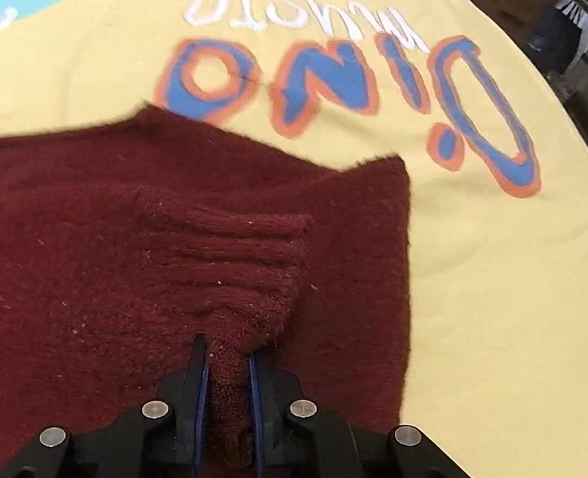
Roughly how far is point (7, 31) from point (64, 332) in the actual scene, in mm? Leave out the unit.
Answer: 407
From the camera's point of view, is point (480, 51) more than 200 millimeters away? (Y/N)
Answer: Y
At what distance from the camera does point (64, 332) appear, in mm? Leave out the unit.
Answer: 129
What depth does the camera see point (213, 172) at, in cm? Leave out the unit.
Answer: 17.9
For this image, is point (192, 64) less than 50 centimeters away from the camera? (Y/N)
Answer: Y
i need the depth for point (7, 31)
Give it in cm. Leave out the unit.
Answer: 24.4
